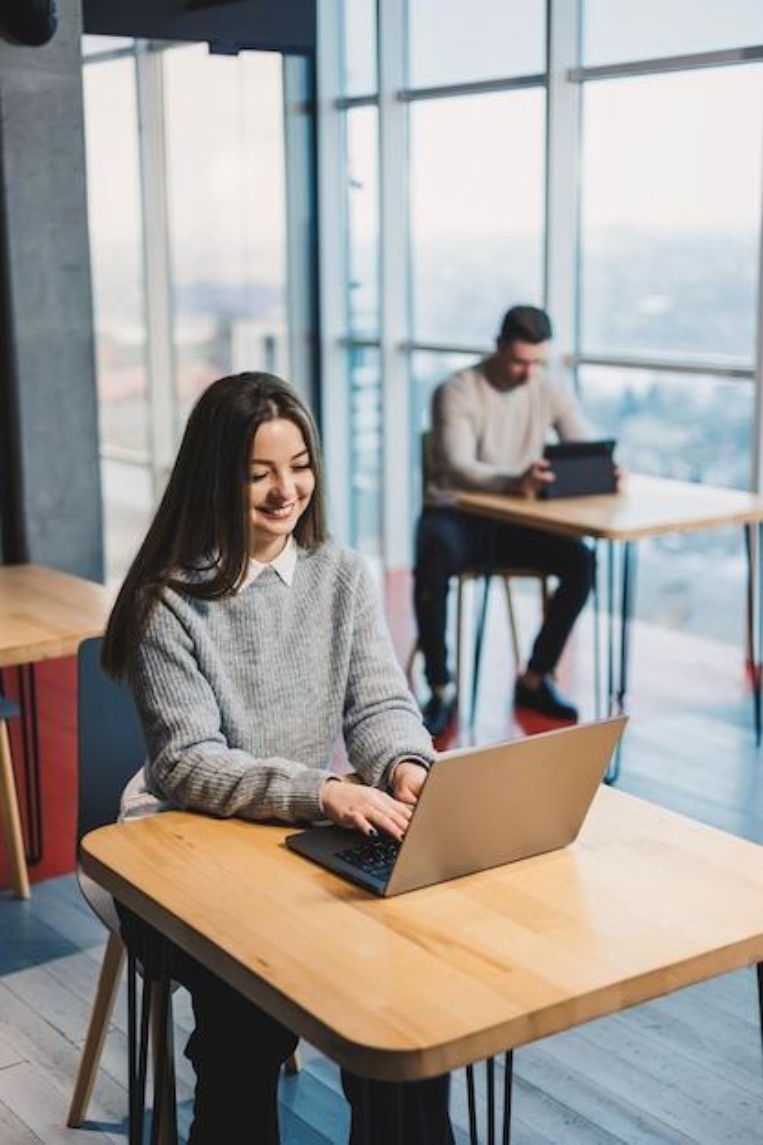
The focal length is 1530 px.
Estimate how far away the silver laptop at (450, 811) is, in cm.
176.4
